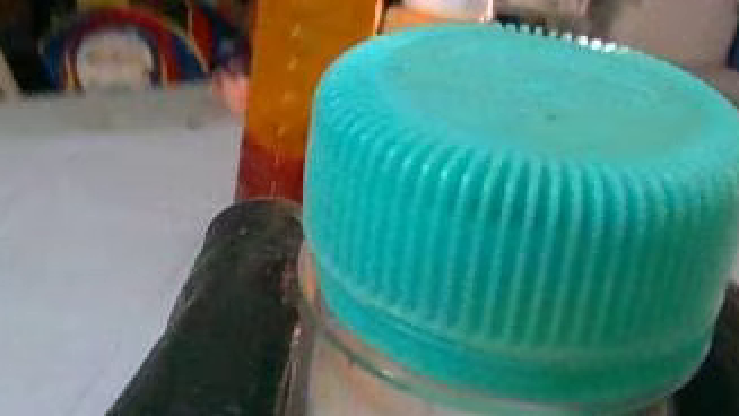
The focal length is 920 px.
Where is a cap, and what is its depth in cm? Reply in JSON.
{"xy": [527, 195], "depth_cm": 5.8}
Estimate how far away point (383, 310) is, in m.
0.06
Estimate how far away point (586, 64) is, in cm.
7.6
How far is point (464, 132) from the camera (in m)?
0.06
